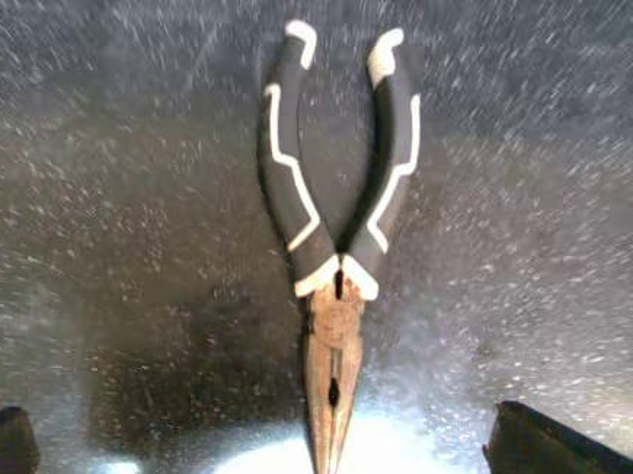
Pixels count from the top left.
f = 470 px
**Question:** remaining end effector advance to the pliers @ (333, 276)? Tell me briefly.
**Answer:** 7.7 centimeters or so.

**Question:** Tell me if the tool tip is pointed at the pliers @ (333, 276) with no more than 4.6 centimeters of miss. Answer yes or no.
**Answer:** yes

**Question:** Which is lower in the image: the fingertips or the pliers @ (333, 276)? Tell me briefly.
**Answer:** The fingertips are lower in the image.

